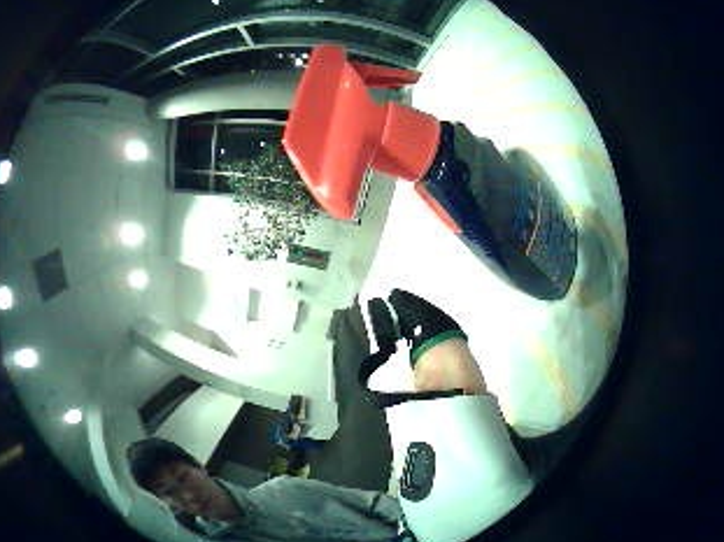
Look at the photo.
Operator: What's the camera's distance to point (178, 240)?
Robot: 2.31 m
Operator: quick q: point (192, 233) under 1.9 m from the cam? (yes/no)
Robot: no
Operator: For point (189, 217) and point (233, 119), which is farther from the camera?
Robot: point (189, 217)
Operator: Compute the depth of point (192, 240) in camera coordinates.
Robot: 2.41 m
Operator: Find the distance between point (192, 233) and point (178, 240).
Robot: 0.41 m
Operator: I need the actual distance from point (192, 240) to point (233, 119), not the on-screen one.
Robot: 2.46 m
